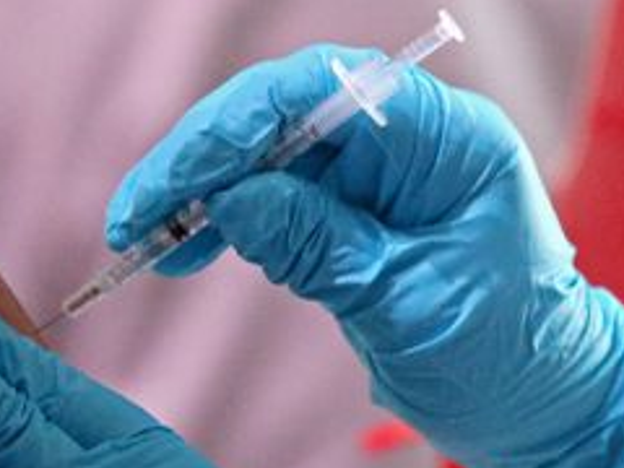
The longest measurement of the syringe is around 11.8 centimeters.
The segment joining the blue latex glove @ [419, 271] and the syringe @ [279, 157] has a length of 4.3 centimeters.
